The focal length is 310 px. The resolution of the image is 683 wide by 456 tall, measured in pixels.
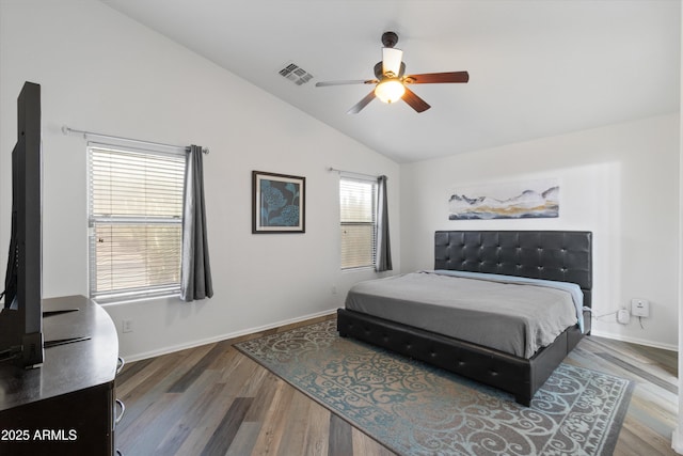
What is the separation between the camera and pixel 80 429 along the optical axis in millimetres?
867

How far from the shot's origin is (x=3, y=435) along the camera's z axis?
0.76 meters

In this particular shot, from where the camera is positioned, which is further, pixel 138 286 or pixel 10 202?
pixel 138 286

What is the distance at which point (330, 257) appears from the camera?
4.68m

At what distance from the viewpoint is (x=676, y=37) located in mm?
2301

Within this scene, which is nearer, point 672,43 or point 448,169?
point 672,43

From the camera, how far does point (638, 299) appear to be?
337cm

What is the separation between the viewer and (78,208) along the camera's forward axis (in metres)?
2.80

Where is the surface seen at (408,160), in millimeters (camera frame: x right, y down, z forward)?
(1150, -1159, 5426)

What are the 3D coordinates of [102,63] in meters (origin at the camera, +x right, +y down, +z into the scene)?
(-2.20, -1.52, 2.90)

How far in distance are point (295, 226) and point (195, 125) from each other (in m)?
1.68

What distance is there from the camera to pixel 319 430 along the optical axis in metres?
2.02

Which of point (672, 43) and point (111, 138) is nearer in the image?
point (672, 43)

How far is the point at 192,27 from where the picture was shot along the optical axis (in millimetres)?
3035

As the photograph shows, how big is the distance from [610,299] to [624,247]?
1.99ft

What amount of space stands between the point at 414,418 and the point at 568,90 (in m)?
3.25

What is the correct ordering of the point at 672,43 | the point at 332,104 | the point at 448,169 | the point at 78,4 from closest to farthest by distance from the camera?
1. the point at 672,43
2. the point at 78,4
3. the point at 332,104
4. the point at 448,169

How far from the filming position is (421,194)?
5344 millimetres

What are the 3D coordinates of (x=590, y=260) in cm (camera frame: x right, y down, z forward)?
(287, 37, 362)

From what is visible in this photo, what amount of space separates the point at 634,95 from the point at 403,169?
3.12 m

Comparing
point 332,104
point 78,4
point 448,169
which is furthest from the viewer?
point 448,169

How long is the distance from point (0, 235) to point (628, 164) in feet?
19.4

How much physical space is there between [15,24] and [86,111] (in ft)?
2.42
